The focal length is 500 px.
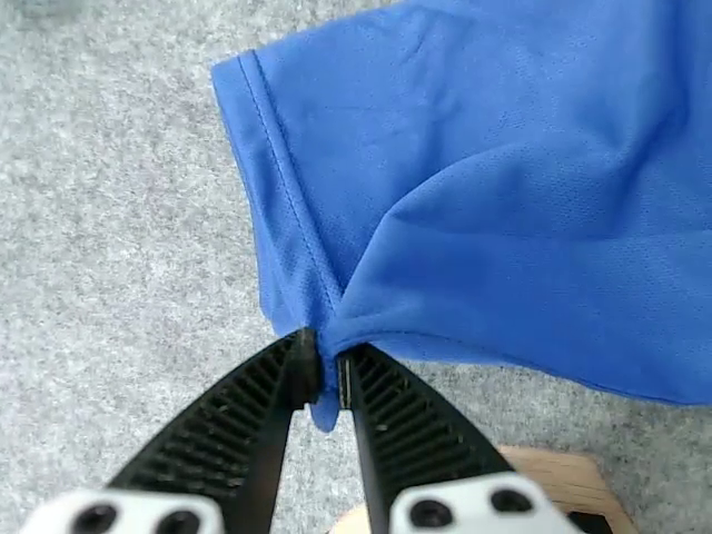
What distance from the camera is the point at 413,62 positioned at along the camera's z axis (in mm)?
178

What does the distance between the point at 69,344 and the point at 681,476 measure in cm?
26.9

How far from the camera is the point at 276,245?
0.183 meters

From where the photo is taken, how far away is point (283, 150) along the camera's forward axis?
0.185 metres

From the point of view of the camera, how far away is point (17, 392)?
245mm

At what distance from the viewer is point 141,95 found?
0.211 m

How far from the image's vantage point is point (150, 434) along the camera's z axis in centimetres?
23.7

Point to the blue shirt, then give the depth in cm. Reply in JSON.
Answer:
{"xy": [512, 199], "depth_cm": 16.7}

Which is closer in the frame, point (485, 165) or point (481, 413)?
point (485, 165)

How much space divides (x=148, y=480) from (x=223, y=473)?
0.012 meters

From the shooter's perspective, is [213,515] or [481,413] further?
[481,413]

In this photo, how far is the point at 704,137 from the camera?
0.164m

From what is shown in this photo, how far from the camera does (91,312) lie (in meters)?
0.231

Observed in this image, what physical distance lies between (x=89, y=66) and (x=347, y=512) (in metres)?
0.221

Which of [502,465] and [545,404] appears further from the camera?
[545,404]

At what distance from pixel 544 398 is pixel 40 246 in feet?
0.749

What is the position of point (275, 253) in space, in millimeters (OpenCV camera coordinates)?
(-24, -3, 183)

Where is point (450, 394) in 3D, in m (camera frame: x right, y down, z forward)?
(0.044, 0.055, 0.210)
